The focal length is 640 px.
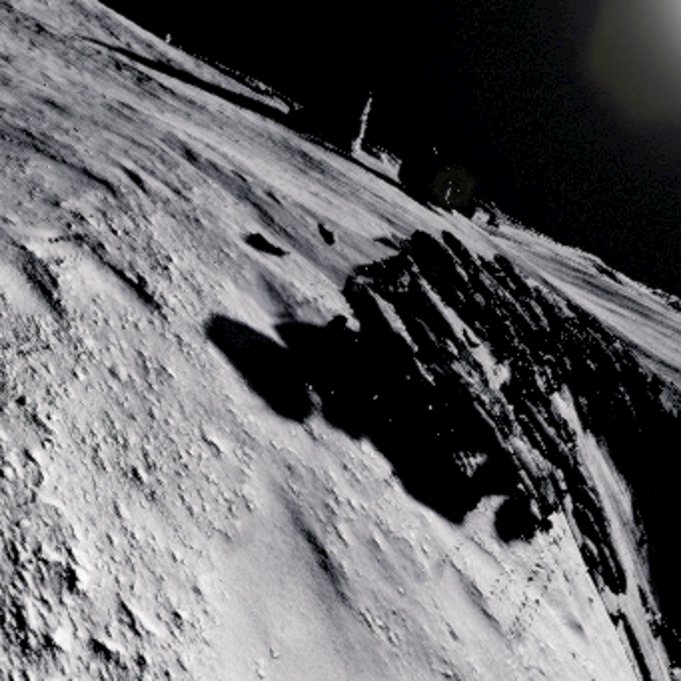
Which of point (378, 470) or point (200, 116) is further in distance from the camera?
point (200, 116)

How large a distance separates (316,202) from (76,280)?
12.6 meters

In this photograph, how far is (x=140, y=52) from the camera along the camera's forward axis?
4261 centimetres

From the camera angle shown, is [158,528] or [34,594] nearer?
[34,594]

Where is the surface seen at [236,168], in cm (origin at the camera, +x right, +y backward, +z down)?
(-246, -1484, -413)

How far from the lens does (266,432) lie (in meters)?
5.06

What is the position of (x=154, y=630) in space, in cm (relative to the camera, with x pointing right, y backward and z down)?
(-78, -296, 119)

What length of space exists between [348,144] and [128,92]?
40231 mm

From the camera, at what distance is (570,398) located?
78.4ft

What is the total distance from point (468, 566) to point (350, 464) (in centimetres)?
148

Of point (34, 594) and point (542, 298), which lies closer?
point (34, 594)

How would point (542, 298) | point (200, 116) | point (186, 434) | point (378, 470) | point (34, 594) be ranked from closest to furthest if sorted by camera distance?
point (34, 594)
point (186, 434)
point (378, 470)
point (200, 116)
point (542, 298)

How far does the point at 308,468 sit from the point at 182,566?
1821mm

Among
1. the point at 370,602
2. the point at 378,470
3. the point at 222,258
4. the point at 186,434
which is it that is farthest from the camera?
the point at 222,258

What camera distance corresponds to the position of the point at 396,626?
462 cm

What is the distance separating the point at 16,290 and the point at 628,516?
24.8 meters

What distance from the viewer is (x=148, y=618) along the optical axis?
2.98m

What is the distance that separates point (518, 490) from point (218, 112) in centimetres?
2728

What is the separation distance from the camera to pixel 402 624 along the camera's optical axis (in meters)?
4.69

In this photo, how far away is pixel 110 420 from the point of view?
3.75 meters

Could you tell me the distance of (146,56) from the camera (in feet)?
140

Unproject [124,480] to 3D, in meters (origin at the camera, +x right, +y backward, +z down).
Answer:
(-1.10, -3.49, 0.69)

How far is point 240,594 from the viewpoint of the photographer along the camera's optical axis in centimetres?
371
